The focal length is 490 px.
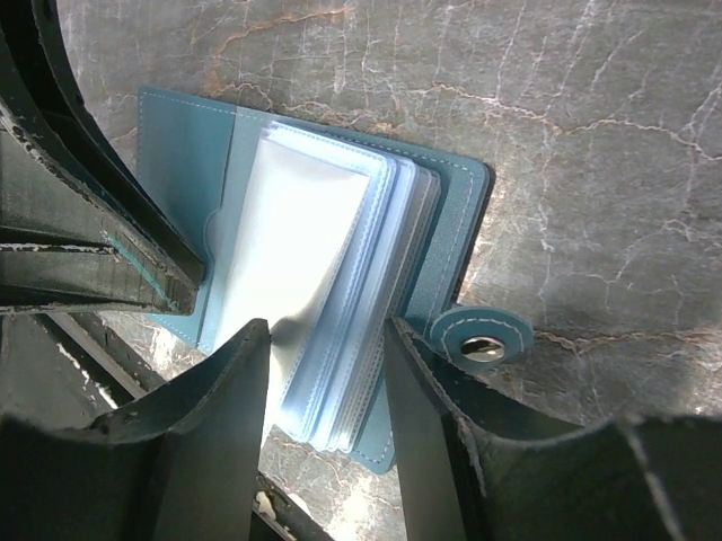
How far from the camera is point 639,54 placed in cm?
12.1

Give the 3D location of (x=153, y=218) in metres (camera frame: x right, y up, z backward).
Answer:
(-0.079, 0.020, -0.181)

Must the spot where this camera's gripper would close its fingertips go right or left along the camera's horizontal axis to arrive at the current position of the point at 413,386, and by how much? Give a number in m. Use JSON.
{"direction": "right", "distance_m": 0.021}

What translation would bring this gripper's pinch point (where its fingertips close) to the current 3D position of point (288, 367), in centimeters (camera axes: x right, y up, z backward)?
(-1.4, -1.5, -1.1)

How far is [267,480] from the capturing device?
195mm

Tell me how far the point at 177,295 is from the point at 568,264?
0.13 metres

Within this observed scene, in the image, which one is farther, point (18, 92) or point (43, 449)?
point (18, 92)

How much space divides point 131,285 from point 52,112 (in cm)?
6.5

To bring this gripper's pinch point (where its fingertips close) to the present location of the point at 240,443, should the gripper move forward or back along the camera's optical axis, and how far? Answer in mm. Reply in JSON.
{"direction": "back", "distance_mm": 52}

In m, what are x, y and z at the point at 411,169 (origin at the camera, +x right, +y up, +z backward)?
(0.014, 0.029, -0.139)

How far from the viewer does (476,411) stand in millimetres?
79

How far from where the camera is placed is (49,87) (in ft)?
0.52

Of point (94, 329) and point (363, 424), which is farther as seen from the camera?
point (94, 329)

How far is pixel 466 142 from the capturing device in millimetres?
145

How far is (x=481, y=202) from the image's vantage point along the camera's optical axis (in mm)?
143

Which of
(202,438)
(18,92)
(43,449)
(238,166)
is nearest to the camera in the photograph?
(43,449)

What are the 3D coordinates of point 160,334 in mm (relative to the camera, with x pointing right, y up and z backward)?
(-95, -30, -226)

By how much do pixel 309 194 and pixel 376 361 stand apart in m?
0.06

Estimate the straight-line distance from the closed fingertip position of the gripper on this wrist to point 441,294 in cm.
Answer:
3.6

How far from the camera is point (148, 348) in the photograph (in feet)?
0.76

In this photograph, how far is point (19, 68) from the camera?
152 millimetres

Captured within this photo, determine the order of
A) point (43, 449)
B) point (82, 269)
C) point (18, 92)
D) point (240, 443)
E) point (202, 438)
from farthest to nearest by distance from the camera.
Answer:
1. point (82, 269)
2. point (18, 92)
3. point (240, 443)
4. point (202, 438)
5. point (43, 449)

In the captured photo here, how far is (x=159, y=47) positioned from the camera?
0.711 feet

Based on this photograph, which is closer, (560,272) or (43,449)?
(43,449)

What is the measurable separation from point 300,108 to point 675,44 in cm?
11.2

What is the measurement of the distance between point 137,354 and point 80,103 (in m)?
0.12

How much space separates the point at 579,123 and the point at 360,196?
61mm
